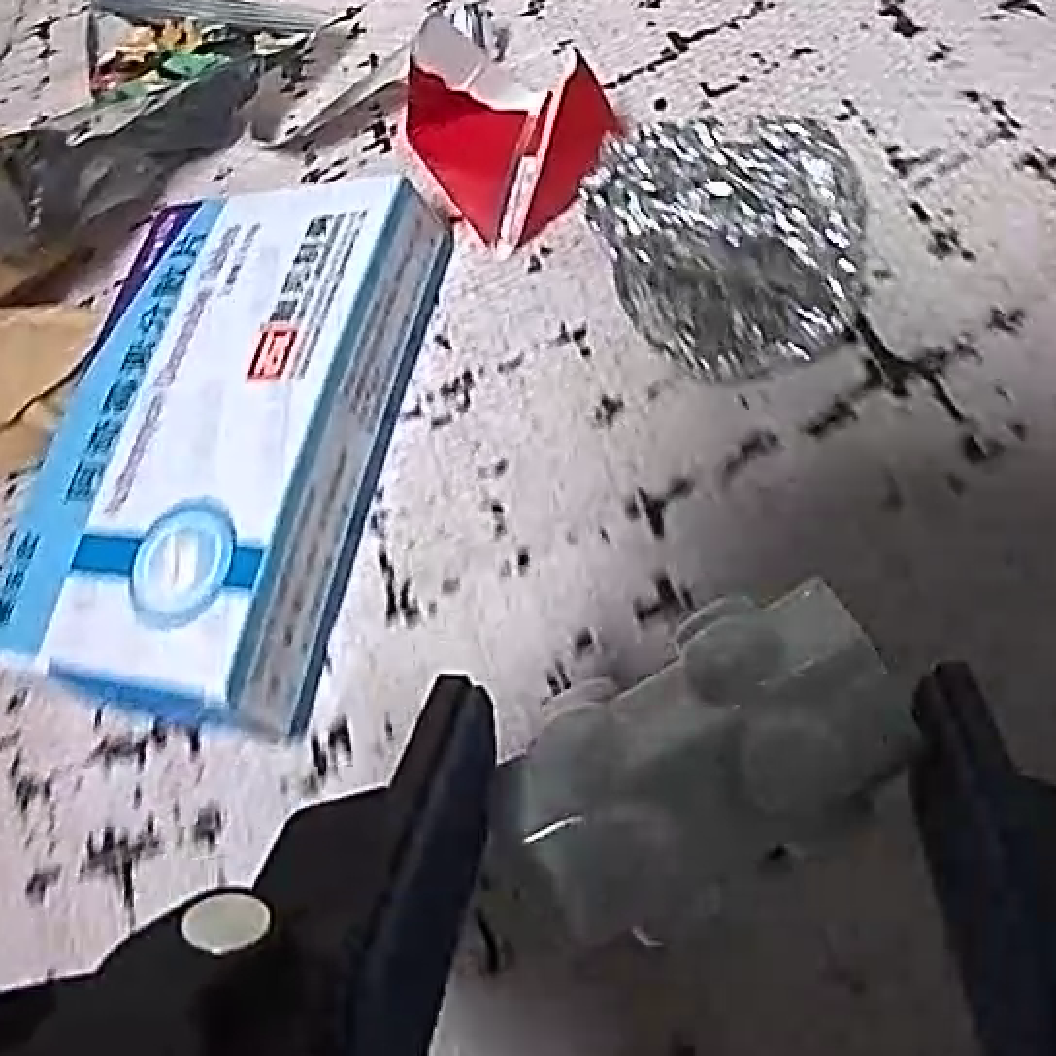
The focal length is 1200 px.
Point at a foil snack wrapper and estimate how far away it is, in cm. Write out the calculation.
Position in the image: (732, 228)
Edge pixels: (725, 121), (725, 381)
Span in the image = 381 − 121 = 260 px
Real span ≈ 4.4 cm
Depth = focal length × real span ÷ span in the image = 1200 × 4.4 ÷ 260 = 20.3 cm
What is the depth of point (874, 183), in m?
0.215
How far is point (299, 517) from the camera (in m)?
0.186
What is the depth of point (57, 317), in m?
0.230
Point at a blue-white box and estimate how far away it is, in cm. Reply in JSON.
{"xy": [183, 544], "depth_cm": 18.2}
